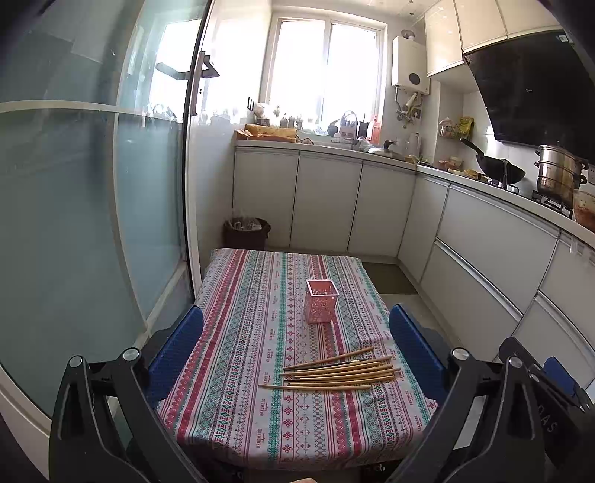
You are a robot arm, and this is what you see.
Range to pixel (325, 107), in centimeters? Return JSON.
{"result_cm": 179.6}
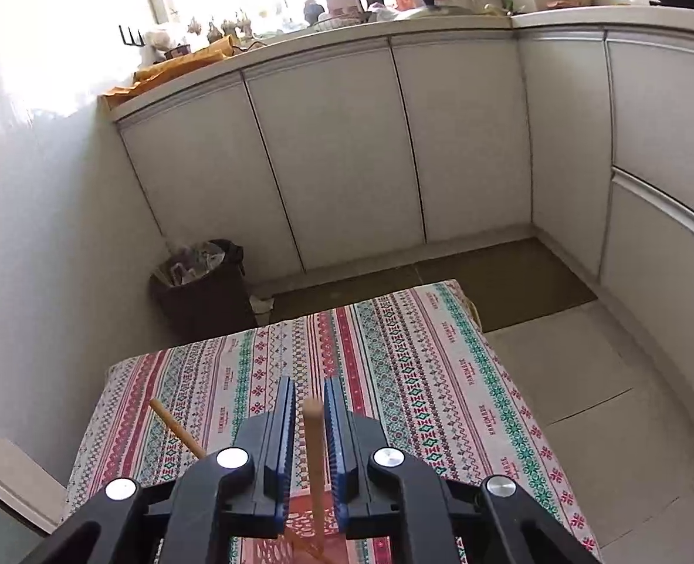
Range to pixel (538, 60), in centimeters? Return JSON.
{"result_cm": 76.5}
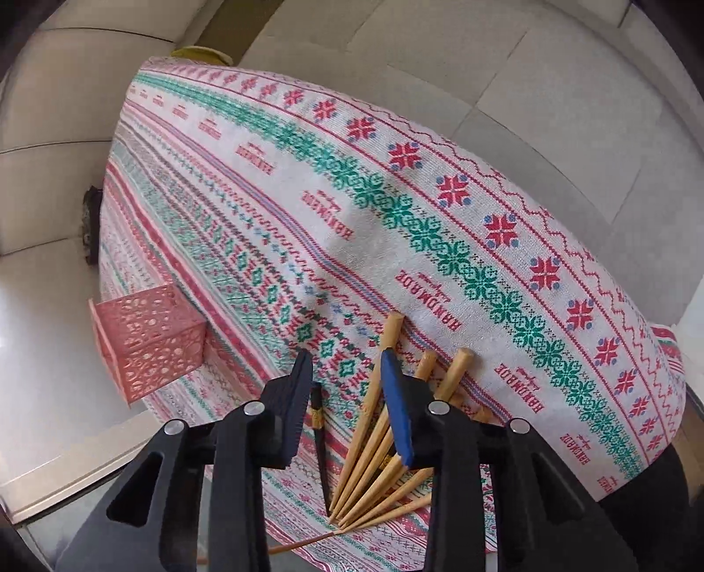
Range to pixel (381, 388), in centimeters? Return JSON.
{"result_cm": 13.5}
